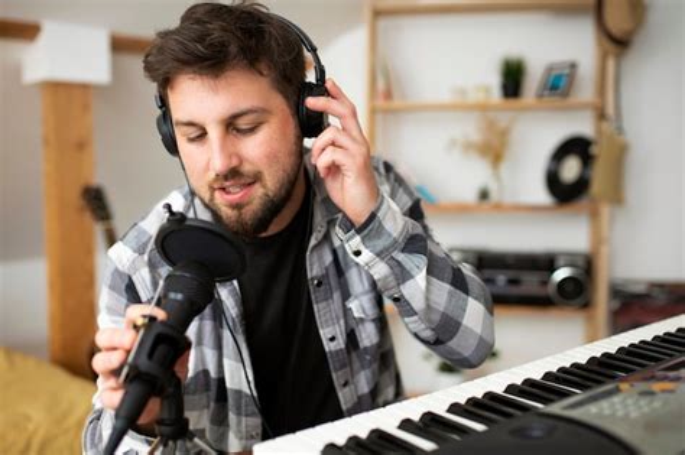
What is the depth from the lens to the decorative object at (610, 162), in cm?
322.7
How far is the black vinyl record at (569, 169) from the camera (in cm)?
347.9
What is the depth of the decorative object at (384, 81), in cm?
354.1
